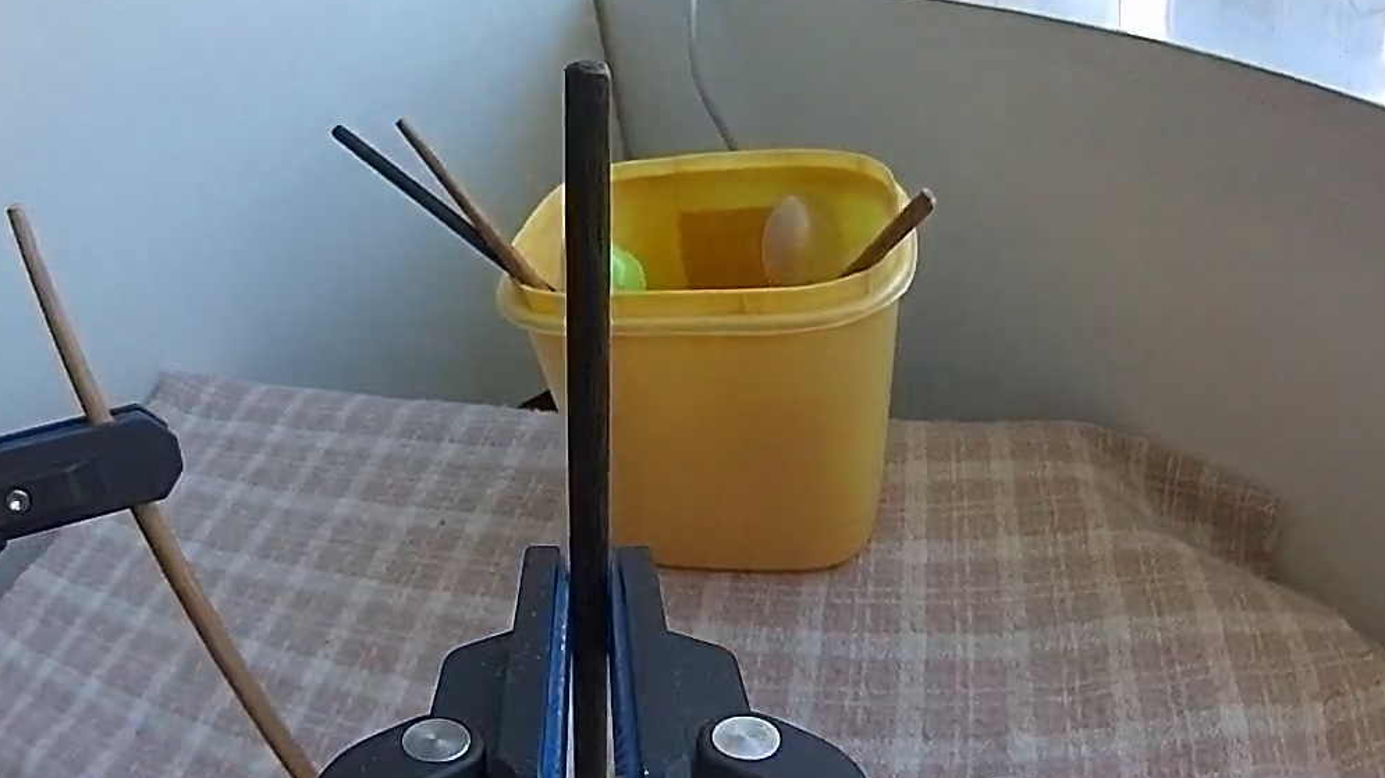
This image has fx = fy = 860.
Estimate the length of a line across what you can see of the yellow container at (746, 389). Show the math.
Physical span ~ 17.1 cm
Edges: (763, 151), (763, 569)
Span in pixels = 569 - 151 = 418 px
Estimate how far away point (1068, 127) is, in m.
0.332
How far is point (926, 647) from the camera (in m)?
0.291
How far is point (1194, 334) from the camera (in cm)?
31.5
